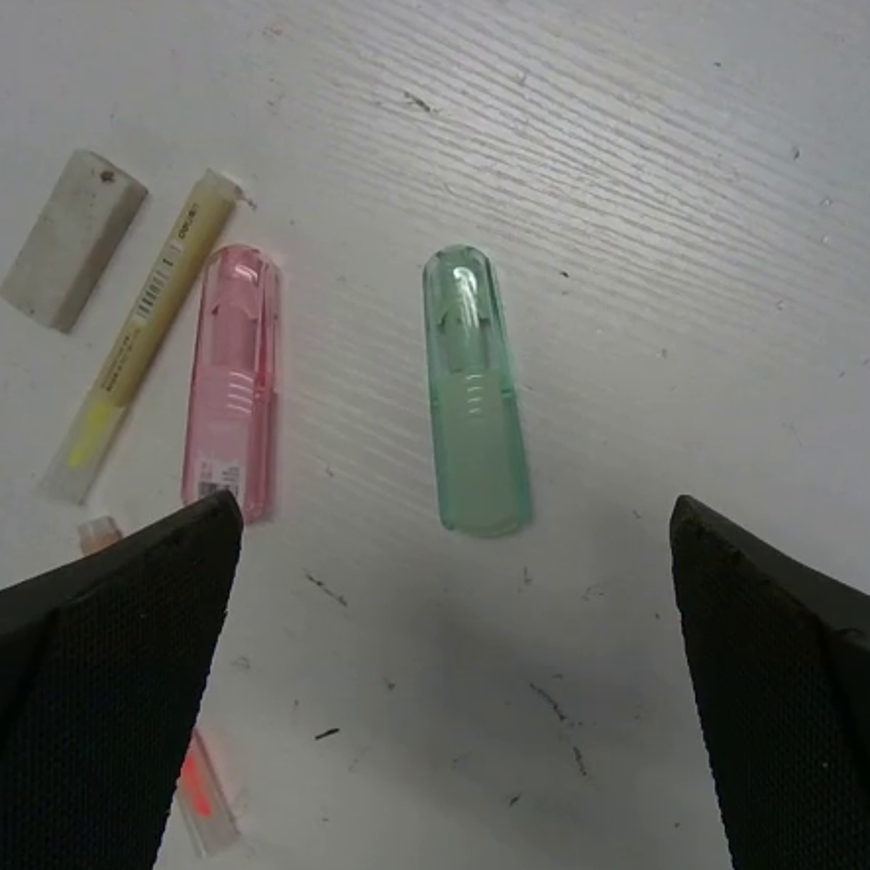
Would a move to the left bring the gripper in line with the yellowish pencil at column 142, row 332?
Yes.
does the gripper need to shift left to line up with the pink case at column 234, row 380
Yes.
The grey eraser at column 71, row 238 right of the gripper?
No.
From the camera, how far is the grey eraser at column 71, row 238? (in centimetres) No need to be exact.
24 cm.
how far is the pink case at column 234, row 380 in front of gripper along the direction its pointing
(in centimetres) No need to be exact.
8 cm.
Tell me whether the jaws would still fall short of the yellowish pencil at column 142, row 332 once pushed 20 cm along their axis.
No.
Looking down the gripper's axis, how far ahead of the tips is the green translucent case at column 476, row 395? (in centimetres) No need to be exact.
7 cm.
